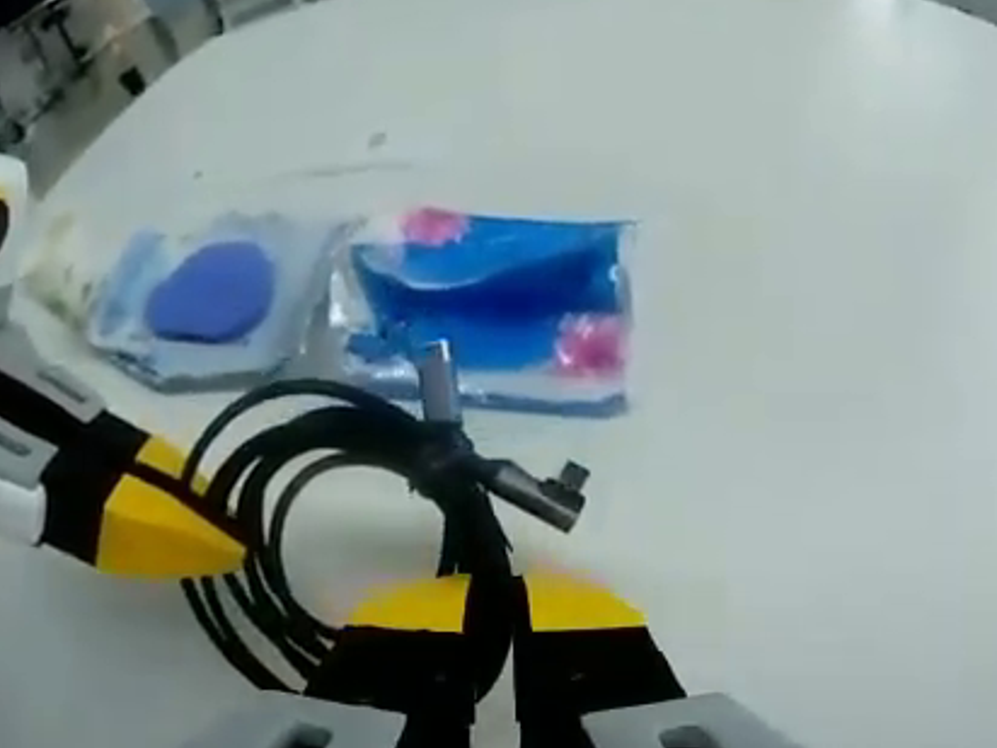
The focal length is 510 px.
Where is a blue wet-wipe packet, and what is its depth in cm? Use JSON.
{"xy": [528, 298], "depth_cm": 22.0}
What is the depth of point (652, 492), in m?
0.177
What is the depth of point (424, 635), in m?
0.077
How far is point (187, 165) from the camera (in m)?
0.445
